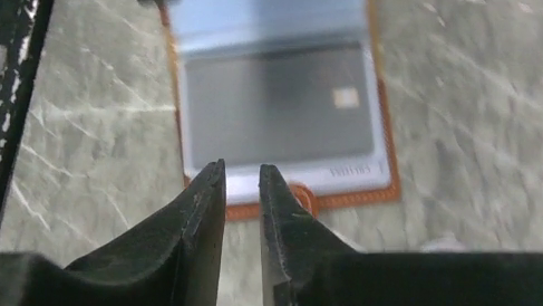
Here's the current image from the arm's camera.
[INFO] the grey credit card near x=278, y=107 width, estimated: 0.05 m
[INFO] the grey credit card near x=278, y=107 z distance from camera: 0.23 m
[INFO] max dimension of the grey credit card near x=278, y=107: 0.09 m
